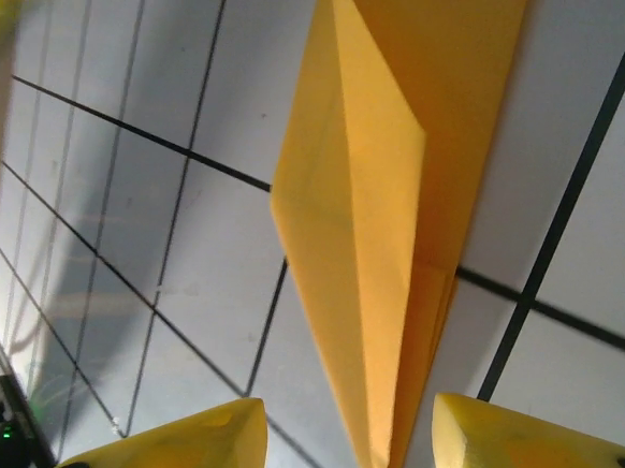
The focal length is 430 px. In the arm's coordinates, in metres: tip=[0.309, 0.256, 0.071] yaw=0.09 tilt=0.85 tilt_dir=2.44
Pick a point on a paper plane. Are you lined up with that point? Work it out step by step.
Paper plane: at (387, 205)
Going straight down, the gripper lands at: (459, 379)
Error right in the picture ~ -0.021 m
Error up in the picture ~ 0.060 m
Picture right, in the arm's axes = (cos(yaw), sin(yaw)) = (cos(0.09), sin(0.09)) = (0.996, 0.090)
Picture up, in the arm's axes = (-sin(yaw), cos(yaw)) = (-0.090, 0.996)
Move = error right * picture right + error up * picture up = -0.021 * (0.996, 0.090) + 0.060 * (-0.090, 0.996) = (-0.026, 0.058) m
Goal = tip + move = (0.309, 0.256) + (-0.026, 0.058) = (0.283, 0.314) m
Length of the move = sqrt((-0.026)**2 + 0.058**2) = 0.064 m
Lined up (within 0.02 m)? 0.064 >= 0.02, so no
